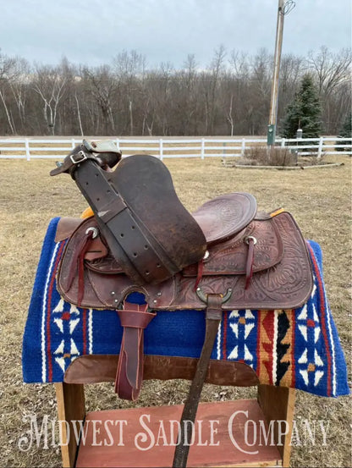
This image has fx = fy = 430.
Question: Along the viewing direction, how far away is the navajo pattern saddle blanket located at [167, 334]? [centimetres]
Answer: 115.1cm from the camera.

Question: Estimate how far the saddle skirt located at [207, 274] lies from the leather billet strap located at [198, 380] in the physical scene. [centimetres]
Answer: Somewhere around 27.9cm.

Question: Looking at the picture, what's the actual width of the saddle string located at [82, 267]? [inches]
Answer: My estimate is 0.6in.

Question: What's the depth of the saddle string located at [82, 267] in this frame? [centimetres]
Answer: 115.7cm or so.

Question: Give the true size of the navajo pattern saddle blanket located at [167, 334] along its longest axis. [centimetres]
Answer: I'd say 85.1cm.

